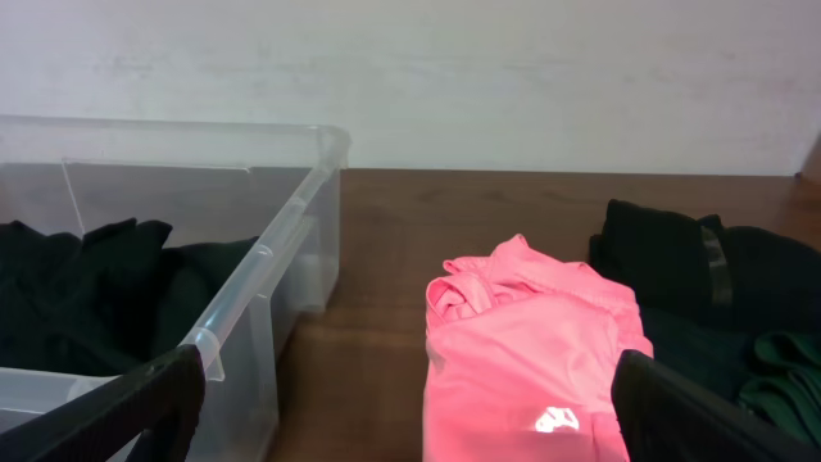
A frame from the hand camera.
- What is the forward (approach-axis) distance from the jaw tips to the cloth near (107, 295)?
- 14.6 cm
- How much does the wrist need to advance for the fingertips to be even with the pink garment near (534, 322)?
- 12.9 cm
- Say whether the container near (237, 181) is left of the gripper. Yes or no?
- yes
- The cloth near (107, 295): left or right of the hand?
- left
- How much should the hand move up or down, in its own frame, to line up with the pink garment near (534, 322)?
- 8.0 cm down
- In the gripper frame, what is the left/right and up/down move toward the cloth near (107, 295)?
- 19.0 cm left, then 7.5 cm down
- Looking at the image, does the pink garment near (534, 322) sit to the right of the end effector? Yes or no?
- yes
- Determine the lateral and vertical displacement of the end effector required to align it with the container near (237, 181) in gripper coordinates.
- 15.6 cm left, then 4.7 cm down
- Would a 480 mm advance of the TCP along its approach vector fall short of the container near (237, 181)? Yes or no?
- no
